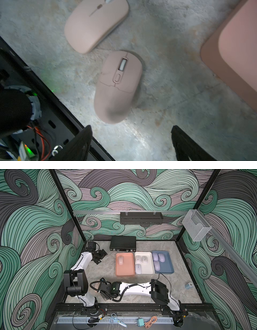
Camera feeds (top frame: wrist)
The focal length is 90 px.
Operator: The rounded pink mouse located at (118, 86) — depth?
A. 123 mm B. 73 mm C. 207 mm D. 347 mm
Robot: A
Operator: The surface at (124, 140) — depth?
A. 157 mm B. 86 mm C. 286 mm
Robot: A
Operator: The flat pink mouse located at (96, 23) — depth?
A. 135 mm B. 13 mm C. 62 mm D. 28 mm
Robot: A
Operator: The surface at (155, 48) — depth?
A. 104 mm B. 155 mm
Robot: B
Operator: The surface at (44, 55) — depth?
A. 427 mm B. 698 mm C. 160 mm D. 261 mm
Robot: C
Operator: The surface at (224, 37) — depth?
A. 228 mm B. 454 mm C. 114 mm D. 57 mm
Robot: C
